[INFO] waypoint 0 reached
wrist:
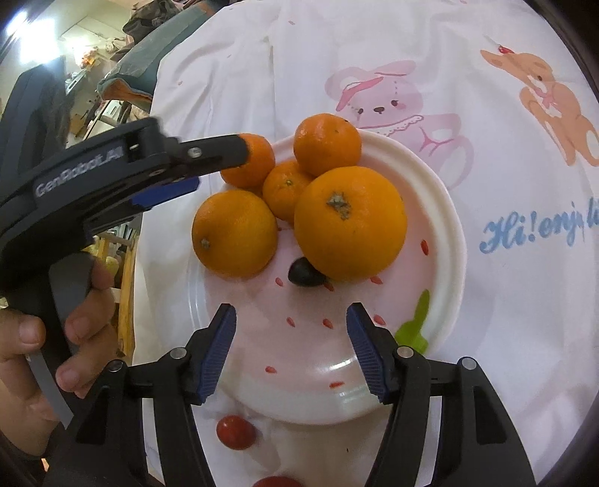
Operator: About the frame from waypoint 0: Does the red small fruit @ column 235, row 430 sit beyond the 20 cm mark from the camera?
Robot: nope
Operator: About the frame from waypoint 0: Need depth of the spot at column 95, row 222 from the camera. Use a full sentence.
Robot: The distance from the camera to the spot at column 95, row 222 is 12.1 cm.
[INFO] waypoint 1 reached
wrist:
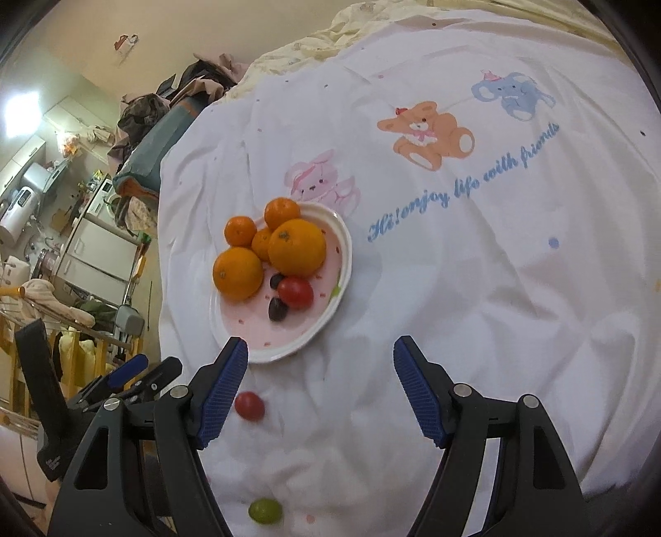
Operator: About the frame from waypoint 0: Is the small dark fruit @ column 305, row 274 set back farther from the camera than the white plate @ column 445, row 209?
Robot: yep
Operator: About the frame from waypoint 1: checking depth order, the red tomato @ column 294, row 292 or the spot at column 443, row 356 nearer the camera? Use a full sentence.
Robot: Between the red tomato @ column 294, row 292 and the spot at column 443, row 356, the one more in the foreground is the spot at column 443, row 356.
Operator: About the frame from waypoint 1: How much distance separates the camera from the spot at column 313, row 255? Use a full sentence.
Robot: From where the picture was taken, the spot at column 313, row 255 is about 25.6 cm away.
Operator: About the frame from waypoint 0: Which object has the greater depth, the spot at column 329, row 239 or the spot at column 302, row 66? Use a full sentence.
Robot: Between the spot at column 329, row 239 and the spot at column 302, row 66, the one lying at greater depth is the spot at column 302, row 66.
